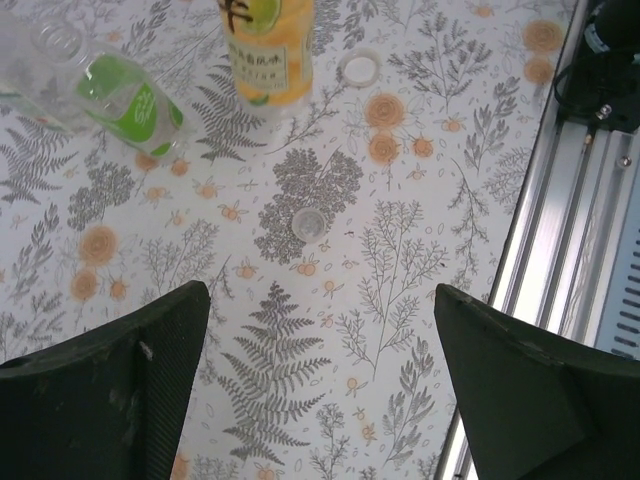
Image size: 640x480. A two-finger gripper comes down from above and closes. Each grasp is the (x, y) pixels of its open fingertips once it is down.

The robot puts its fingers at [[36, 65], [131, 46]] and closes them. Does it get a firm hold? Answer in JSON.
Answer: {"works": true}

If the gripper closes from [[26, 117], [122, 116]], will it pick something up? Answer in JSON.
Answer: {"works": false, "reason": "misses"}

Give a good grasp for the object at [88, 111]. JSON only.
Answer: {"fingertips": [[38, 66], [129, 52]]}

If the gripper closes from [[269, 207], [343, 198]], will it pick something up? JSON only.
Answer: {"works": false, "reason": "slips"}

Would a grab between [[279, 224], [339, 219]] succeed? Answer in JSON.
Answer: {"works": true}

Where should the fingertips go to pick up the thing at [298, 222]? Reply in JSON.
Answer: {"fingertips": [[278, 222], [339, 214]]}

